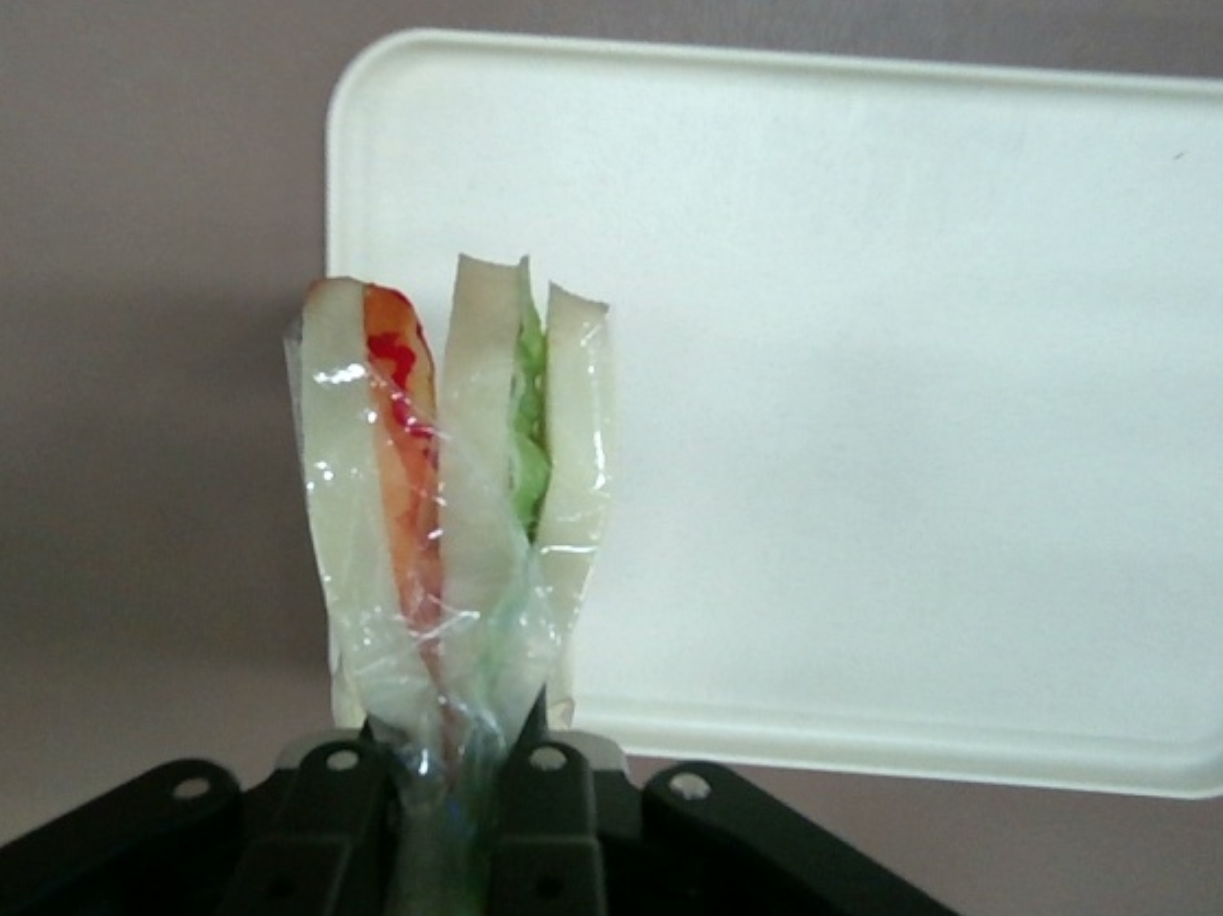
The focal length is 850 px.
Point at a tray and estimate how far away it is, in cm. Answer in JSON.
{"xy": [879, 369], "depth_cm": 30.6}
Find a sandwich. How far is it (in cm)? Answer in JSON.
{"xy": [452, 500], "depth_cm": 13.7}
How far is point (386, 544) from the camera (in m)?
0.133
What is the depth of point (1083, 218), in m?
0.289
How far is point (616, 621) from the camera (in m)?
0.338
